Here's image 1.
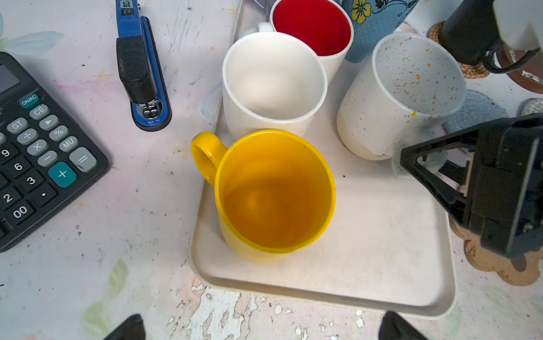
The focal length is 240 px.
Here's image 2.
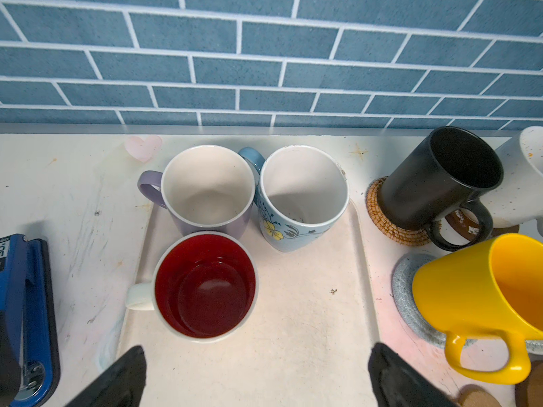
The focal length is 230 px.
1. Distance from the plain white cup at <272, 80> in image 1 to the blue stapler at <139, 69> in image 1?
12.5 cm
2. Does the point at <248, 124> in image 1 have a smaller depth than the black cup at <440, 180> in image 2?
Yes
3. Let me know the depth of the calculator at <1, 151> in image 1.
21.3 cm
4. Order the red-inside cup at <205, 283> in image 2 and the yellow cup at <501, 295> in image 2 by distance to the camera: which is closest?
The yellow cup
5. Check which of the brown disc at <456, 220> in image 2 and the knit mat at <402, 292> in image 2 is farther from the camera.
The brown disc
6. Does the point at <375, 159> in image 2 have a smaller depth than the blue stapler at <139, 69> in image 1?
No
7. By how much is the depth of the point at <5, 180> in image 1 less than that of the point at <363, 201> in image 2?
14.1 cm
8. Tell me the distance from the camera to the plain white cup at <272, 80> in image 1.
23.5 cm
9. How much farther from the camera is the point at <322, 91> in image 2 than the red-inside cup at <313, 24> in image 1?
9.5 cm
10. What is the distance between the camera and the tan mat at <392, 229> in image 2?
32.6 cm
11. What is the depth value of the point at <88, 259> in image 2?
24.9 cm
